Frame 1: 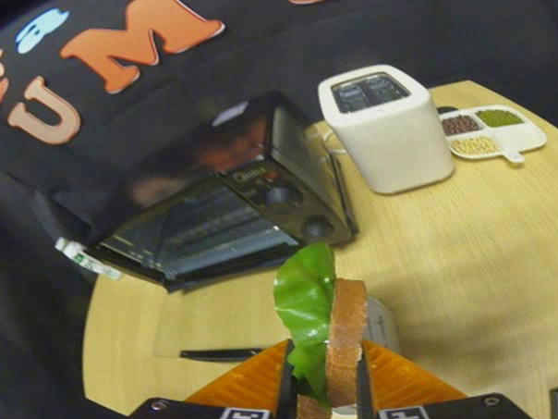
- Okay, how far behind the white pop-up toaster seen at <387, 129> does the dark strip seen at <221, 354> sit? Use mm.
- ~51 mm
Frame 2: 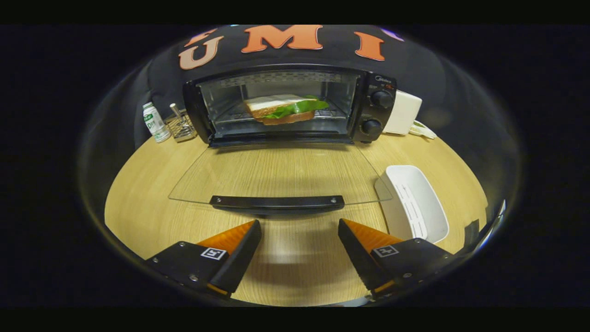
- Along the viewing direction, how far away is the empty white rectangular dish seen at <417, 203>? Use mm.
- ~179 mm
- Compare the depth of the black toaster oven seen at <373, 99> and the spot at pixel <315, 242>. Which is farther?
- The black toaster oven seen at <373, 99>
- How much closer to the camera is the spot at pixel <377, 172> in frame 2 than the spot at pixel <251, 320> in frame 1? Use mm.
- 136 mm
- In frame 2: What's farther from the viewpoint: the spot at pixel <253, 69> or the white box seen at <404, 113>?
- The white box seen at <404, 113>
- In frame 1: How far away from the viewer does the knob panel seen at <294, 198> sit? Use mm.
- ~287 mm
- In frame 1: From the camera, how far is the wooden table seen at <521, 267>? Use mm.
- ~234 mm
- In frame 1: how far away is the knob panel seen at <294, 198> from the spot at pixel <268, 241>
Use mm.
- ~146 mm
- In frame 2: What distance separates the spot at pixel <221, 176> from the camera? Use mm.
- ~242 mm
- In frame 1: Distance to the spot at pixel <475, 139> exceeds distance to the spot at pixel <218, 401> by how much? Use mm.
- ~287 mm
